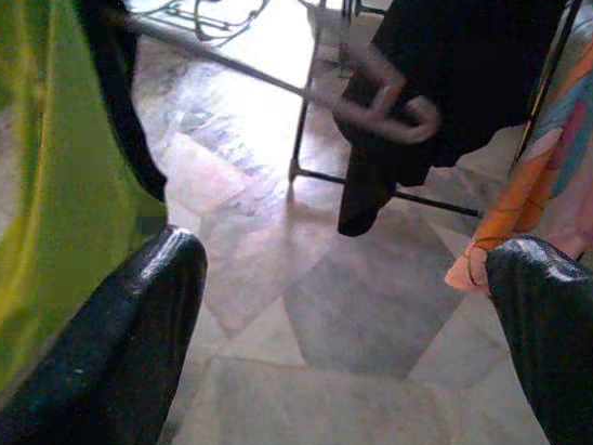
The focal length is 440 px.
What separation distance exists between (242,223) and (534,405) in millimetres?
990

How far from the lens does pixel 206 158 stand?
1231mm

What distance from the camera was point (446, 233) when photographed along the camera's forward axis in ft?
3.562

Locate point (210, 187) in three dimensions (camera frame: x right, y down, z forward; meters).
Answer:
(-0.220, -0.089, 1.141)

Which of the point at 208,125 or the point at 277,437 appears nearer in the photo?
the point at 277,437

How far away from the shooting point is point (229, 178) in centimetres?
117.7

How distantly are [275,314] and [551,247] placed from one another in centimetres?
82.5

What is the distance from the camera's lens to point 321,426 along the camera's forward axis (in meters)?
0.736

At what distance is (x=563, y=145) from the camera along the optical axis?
0.436m

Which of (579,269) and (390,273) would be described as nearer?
(579,269)

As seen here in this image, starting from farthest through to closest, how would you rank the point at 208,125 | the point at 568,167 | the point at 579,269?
1. the point at 208,125
2. the point at 568,167
3. the point at 579,269

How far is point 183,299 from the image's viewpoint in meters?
0.087

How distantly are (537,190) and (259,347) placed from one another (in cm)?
56.3

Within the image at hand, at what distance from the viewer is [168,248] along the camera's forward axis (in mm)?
86

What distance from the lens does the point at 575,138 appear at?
435 millimetres

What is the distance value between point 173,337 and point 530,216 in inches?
19.47

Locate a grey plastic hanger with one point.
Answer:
(261, 74)

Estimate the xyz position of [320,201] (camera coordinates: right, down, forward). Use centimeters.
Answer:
(6.3, -5.3, 113.5)
